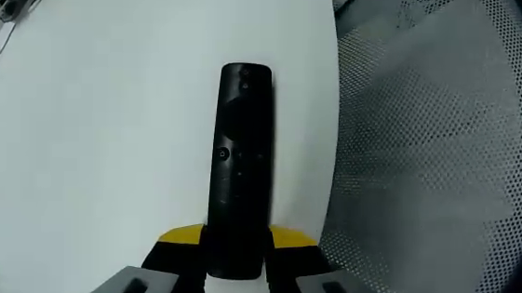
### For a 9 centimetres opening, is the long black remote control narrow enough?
yes

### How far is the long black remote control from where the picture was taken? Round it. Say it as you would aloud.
eleven centimetres

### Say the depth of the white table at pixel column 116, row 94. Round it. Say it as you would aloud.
fifteen centimetres

